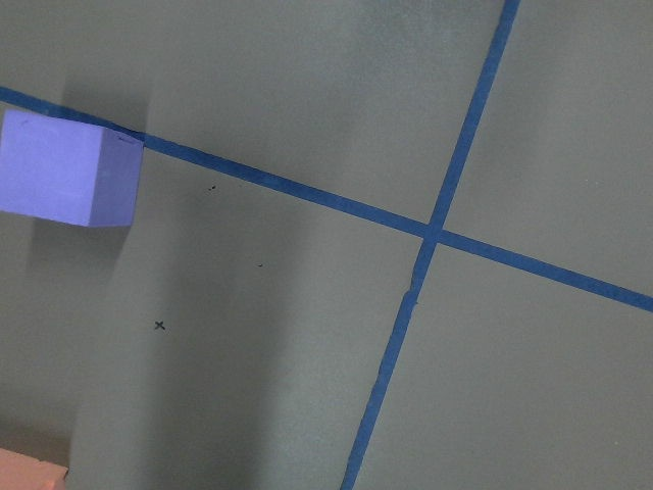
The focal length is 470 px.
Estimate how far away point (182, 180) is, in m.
0.334
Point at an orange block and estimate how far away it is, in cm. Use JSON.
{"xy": [21, 472], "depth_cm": 33.2}
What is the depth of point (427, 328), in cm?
33.9
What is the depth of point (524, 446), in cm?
34.4
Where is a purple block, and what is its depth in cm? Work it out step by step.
Location: (71, 173)
Endpoints: (58, 221), (76, 123)
Apparent span = sqrt((76 - 58)^2 + (221 - 123)^2) = 100 px
Physical span: about 5.9 cm
Depth = focal length * physical span / apparent span = 470 * 5.9 / 100 = 27.7 cm
